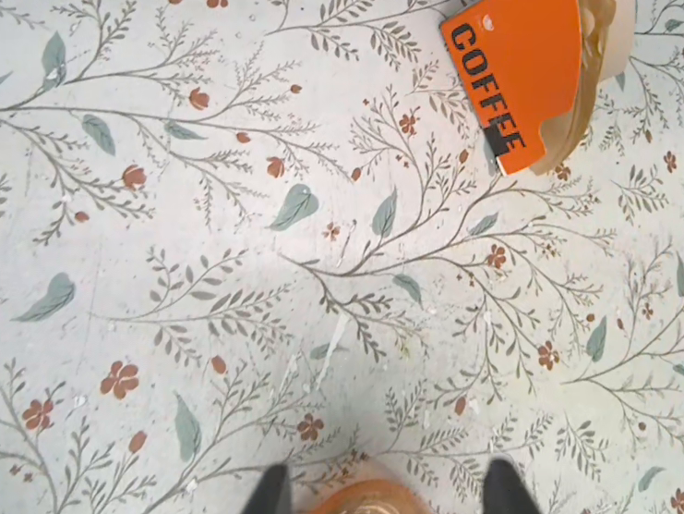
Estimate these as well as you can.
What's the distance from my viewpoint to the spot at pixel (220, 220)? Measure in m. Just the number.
0.351
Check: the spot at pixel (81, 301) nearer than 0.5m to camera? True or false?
true
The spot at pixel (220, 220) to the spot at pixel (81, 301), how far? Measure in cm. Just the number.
7.7
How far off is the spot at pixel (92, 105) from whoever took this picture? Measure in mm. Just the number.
324
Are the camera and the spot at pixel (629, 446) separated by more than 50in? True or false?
false
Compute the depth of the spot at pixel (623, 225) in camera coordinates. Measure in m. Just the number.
0.485
